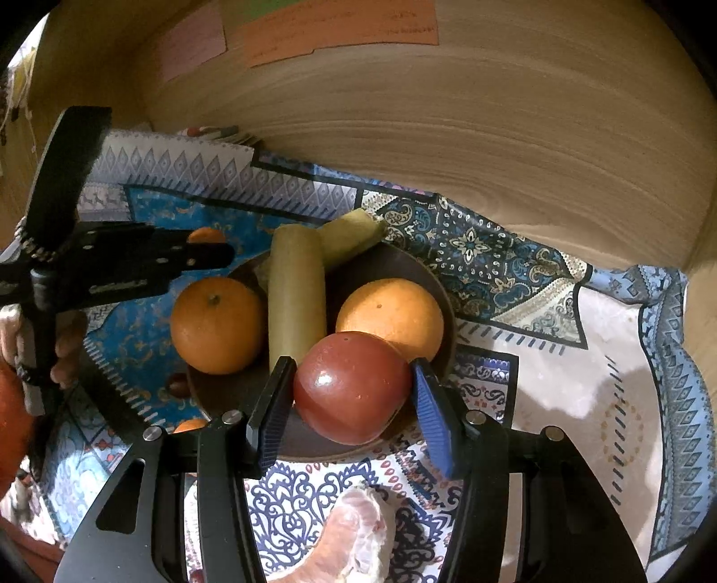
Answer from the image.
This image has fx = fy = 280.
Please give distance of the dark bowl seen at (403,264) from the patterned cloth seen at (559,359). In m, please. 0.150 m
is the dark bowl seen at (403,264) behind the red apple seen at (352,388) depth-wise yes
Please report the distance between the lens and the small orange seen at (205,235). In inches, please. 7.2 in
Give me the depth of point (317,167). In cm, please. 27.3 cm
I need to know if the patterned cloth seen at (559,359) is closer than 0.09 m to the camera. no
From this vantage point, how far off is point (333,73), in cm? 19.8 cm
